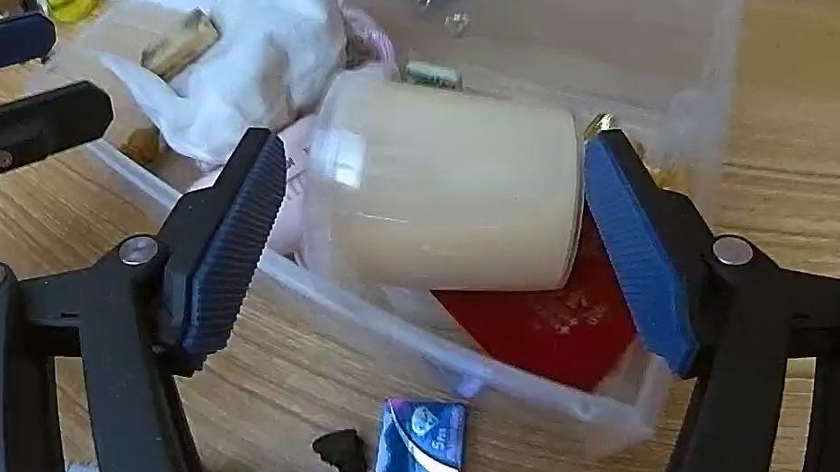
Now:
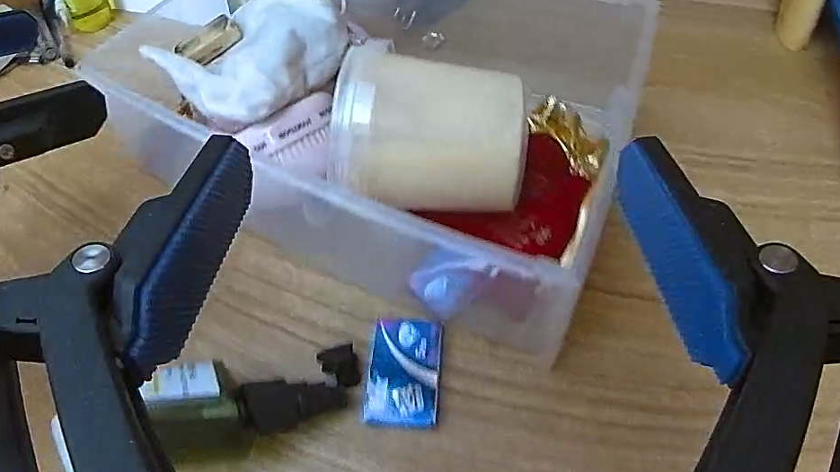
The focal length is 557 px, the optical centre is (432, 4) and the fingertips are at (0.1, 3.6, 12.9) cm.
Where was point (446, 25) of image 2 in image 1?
[471, 3]
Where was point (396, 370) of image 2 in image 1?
[408, 464]
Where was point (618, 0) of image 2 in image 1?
out of view
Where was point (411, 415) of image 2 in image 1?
out of view
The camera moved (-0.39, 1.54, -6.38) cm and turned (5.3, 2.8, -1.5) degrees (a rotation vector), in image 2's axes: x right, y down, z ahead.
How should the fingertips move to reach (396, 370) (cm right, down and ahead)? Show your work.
Same point in image 1: (408, 464)
Lens distortion: too large to triangulate
Depth ≈ 18.1 cm
Right of the camera ≈ -1.4 cm
Down from the camera ≈ 14.2 cm
Offset = (right, down, depth) - fingertips = (-1.4, 14.2, 18.1) - (0.1, 3.6, 12.9) = (-1.5, 10.6, 5.2) cm
Between the fingers? no
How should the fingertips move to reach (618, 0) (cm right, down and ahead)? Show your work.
Same point in image 1: out of view, so can't triangulate
Depth ≈ 26.9 cm
Right of the camera ≈ 9.4 cm
Down from the camera ≈ -0.2 cm
Offset = (right, down, depth) - fingertips = (9.4, -0.2, 26.9) - (0.1, 3.6, 12.9) = (9.3, -3.8, 14.0) cm
Between the fingers? no
